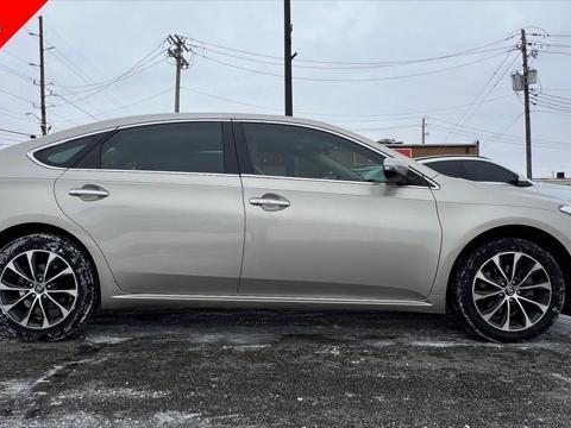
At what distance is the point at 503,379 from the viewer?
2900 mm

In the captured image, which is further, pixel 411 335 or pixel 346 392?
pixel 411 335

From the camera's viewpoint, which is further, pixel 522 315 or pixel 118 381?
pixel 522 315

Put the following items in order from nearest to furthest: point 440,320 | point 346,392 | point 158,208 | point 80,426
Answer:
point 80,426
point 346,392
point 158,208
point 440,320

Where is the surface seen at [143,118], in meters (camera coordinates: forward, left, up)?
(3.68, 1.02, 0.68)

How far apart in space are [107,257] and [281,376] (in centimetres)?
138

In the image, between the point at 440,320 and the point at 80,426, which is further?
the point at 440,320

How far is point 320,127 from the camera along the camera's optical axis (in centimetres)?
373

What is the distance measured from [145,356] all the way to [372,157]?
6.55ft

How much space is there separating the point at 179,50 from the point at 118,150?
94.9ft

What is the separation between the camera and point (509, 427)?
232cm

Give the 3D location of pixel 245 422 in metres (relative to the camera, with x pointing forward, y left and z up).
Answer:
(2.29, 0.18, -0.92)

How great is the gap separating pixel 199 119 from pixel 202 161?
34 cm

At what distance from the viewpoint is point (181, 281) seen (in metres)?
3.40

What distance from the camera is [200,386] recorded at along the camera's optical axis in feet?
8.79

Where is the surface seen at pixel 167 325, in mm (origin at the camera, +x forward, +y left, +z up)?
(3916, 897, -841)

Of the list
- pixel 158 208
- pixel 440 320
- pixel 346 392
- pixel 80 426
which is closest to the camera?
pixel 80 426

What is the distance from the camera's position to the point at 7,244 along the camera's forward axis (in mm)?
3378

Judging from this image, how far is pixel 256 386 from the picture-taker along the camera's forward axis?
269cm

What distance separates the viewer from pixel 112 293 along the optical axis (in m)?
3.39

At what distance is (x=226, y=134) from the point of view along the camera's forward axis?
11.9ft

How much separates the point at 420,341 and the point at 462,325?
30 centimetres

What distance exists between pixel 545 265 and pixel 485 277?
15.5 inches
